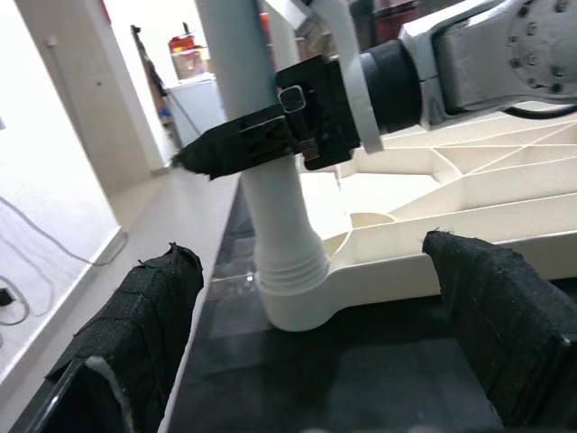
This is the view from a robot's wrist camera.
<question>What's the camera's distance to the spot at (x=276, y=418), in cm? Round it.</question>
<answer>Looks like 20 centimeters.</answer>
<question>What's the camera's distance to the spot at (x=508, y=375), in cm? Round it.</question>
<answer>Looks like 7 centimeters.</answer>
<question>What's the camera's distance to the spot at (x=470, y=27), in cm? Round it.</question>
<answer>Looks like 16 centimeters.</answer>
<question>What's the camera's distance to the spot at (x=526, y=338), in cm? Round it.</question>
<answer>Looks like 6 centimeters.</answer>
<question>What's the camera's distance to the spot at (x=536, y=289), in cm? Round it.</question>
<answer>Looks like 7 centimeters.</answer>
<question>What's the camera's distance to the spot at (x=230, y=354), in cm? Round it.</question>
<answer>Looks like 25 centimeters.</answer>
